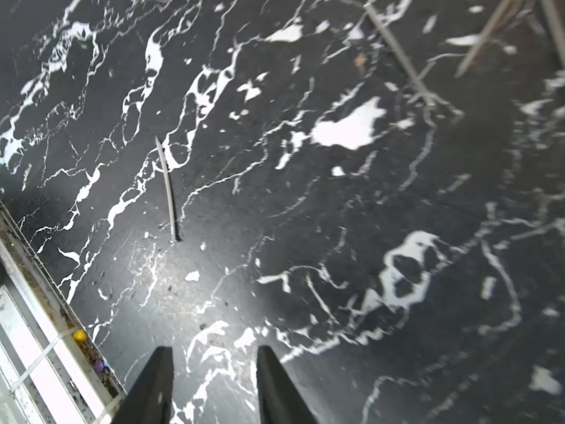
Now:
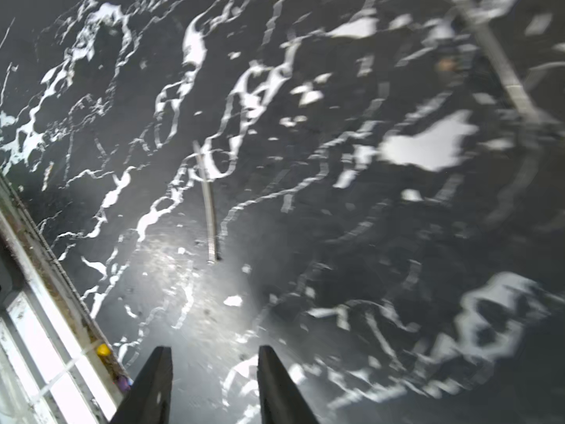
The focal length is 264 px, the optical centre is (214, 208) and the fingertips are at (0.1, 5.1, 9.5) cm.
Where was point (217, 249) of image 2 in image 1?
[177, 231]
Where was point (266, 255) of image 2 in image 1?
[220, 233]
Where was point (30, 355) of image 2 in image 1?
[11, 344]
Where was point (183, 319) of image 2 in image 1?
[149, 296]
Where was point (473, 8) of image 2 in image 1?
[380, 13]
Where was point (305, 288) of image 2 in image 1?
[254, 260]
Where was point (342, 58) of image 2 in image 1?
[277, 59]
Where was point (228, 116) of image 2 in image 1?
[184, 114]
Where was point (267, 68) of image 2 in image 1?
[215, 71]
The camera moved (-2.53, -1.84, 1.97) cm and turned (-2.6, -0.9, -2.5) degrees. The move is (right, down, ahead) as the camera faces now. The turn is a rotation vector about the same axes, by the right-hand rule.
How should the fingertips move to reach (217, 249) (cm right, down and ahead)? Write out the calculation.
Same point in image 1: (177, 231)
Lens distortion: small
Corrected for the turn = (177, 231) rotated by (2.6, 0.9, 2.5) degrees = (181, 217)
Disparity in x = 181 - 217 = -36 px
Pixels from centre = 181 - 214 = -33 px
Depth = (focal length × move right - pixels from centre × move ahead) / disparity = (264 × (-2.53) - (-33) × 1.97) / (-36) = (-667.92 - (-65.01)) / (-36) = -602.91 / (-36) = 16.7 cm
Right of the camera ≈ 0.2 cm
Down from the camera ≈ 2.4 cm
Offset = (right, down, depth) - fingertips = (0.2, 2.4, 16.7) - (0.1, 5.1, 9.5) = (0.1, -2.7, 7.2) cm
If I closed now, would that point be between the fingertips? no
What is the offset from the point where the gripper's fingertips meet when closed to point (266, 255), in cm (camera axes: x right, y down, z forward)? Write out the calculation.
Same point in image 1: (220, 233)
Lens distortion: small
Corrected for the turn = (220, 233) rotated by (2.6, 0.9, 2.5) degrees = (223, 221)
Disparity in x = 223 - 266 = -43 px
Pixels from centre = 223 - 214 = 9 px
Depth = (focal length × move right - pixels from centre × move ahead) / disparity = (264 × (-2.53) - 9 × 1.97) / (-43) = (-667.92 - 17.73) / (-43) = -685.65 / (-43) = 15.9 cm
Right of the camera ≈ 3.2 cm
Down from the camera ≈ 2.7 cm
Offset = (right, down, depth) - fingertips = (3.2, 2.7, 15.9) - (0.1, 5.1, 9.5) = (3.1, -2.4, 6.4) cm
If I closed now, would that point be between the fingertips? no
